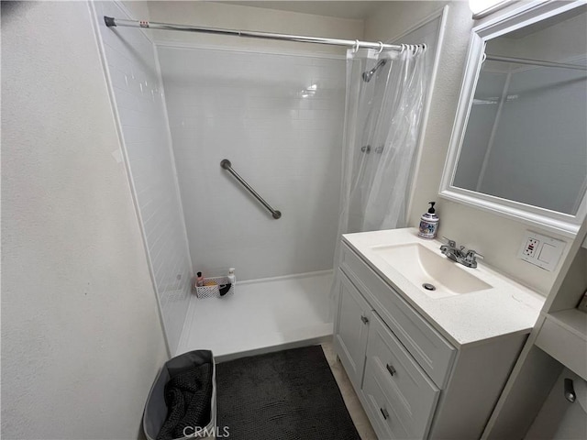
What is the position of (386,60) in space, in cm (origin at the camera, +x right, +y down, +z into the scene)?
(52, -90, 130)

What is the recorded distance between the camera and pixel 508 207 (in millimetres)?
908

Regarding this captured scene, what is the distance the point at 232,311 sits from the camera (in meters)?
1.90

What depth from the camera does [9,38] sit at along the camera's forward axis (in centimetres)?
49

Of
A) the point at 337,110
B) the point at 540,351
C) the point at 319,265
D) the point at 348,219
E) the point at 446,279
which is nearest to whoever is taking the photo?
the point at 540,351

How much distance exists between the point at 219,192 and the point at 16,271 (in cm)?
150

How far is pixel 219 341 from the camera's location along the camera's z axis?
5.24ft

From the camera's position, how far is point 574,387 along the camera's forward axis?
67 centimetres

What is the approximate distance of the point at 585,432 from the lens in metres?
0.68

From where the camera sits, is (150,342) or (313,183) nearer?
(150,342)

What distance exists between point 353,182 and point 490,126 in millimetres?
712

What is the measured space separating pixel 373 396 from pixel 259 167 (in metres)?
1.66

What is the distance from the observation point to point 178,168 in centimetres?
178

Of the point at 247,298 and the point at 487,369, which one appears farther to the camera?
the point at 247,298

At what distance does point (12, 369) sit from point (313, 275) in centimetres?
212

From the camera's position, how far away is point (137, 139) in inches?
45.0

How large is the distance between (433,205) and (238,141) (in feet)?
4.70

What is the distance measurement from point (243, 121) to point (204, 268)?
1324 millimetres

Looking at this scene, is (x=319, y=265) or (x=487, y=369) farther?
(x=319, y=265)

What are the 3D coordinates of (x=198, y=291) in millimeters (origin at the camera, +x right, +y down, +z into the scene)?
(-821, 623, 1996)

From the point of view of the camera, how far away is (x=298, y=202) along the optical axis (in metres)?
2.12

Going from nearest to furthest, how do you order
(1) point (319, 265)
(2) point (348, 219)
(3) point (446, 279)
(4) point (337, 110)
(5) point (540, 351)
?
1. (5) point (540, 351)
2. (3) point (446, 279)
3. (2) point (348, 219)
4. (4) point (337, 110)
5. (1) point (319, 265)

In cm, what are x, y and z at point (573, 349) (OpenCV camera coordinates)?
(70, 33, 58)
